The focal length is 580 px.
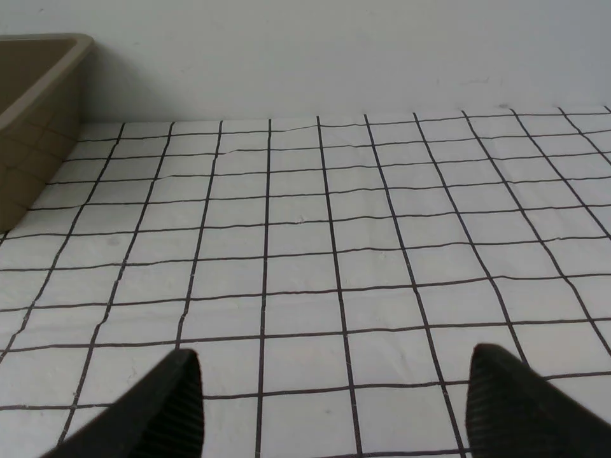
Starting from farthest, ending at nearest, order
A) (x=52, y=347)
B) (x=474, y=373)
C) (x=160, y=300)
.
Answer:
(x=160, y=300) > (x=52, y=347) > (x=474, y=373)

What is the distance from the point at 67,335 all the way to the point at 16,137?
161 millimetres

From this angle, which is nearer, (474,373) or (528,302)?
(474,373)

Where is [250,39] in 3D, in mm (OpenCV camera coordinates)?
(-51, -177, 543)

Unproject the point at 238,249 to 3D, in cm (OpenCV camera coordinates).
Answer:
(-4.7, 1.5, 40.5)

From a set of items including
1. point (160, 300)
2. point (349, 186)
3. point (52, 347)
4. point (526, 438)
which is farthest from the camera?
point (349, 186)

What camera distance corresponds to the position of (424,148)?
52.1 centimetres

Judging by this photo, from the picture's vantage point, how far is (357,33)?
0.54 meters

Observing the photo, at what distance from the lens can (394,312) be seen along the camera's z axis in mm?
343

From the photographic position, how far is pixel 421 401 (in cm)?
28.7

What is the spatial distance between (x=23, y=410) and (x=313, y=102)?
38.9 cm

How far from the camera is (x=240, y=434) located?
27.7 centimetres

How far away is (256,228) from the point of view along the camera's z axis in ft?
1.40

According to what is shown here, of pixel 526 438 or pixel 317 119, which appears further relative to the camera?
pixel 317 119

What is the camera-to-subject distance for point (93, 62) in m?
0.56

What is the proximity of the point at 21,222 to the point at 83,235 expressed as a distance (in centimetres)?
5.6

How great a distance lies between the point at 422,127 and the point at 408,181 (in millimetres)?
105

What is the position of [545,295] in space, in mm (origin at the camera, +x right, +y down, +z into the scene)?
(146, 41, 349)

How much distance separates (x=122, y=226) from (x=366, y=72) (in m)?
0.28

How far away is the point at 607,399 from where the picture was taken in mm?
284

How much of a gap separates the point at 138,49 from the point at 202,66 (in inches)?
2.35

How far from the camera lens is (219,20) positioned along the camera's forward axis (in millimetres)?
533

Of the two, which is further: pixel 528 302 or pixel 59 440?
pixel 528 302
